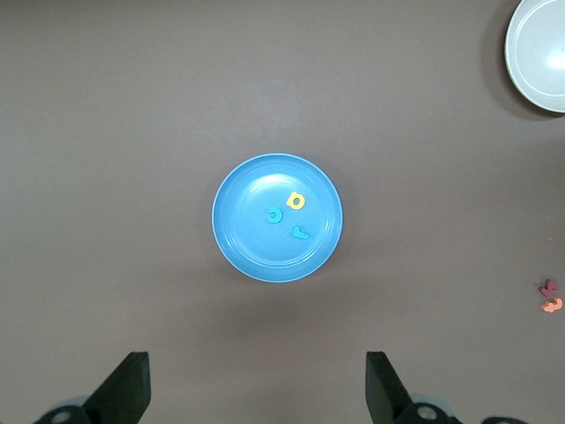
Input: distance from camera to the blue plate near 277,209 in centimetres? Answer in JSON.
Output: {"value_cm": 56.8}
Input: How much lateral travel brings the tool tip in line with the blue plate near 277,209 in centimetres? Answer in JSON. Count right as positive.
Output: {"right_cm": 0.3}
